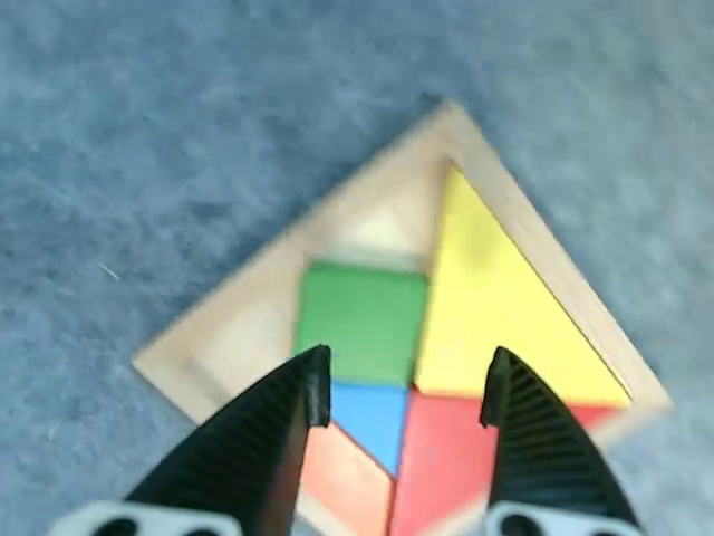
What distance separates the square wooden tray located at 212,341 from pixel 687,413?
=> 159 mm.
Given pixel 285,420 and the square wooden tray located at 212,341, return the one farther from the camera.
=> The square wooden tray located at 212,341.
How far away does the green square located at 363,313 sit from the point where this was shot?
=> 145 mm.
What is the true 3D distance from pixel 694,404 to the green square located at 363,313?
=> 118 mm.
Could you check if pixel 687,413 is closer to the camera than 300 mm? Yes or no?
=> Yes.
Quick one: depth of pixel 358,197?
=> 136 mm.
